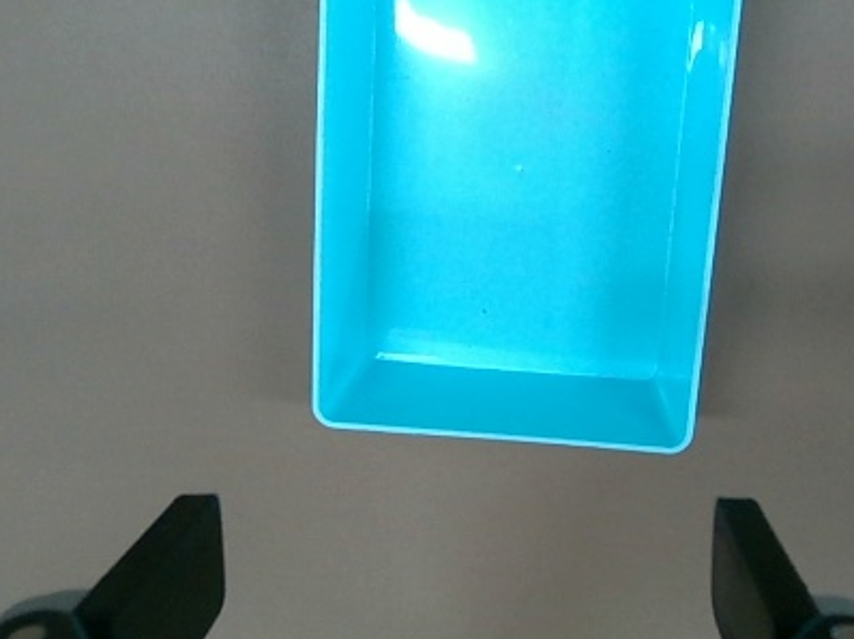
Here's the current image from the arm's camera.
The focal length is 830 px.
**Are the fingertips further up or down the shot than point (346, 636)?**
In the shot, the fingertips appear further up.

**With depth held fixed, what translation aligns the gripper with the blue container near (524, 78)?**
Shift it 1.3 centimeters right and 13.2 centimeters up.

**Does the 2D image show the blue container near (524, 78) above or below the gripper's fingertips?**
In the 2D image, the blue container near (524, 78) is above the gripper's fingertips.

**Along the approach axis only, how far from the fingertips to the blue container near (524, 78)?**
The blue container near (524, 78): 42.9 centimeters.

